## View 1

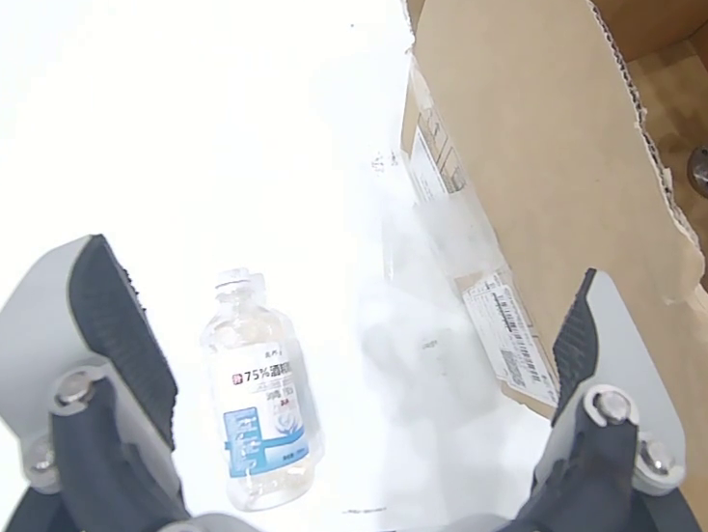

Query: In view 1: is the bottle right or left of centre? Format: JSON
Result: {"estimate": "left"}
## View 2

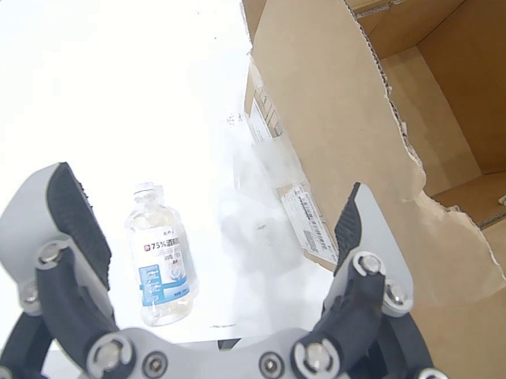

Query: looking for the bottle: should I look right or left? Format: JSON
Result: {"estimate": "left"}
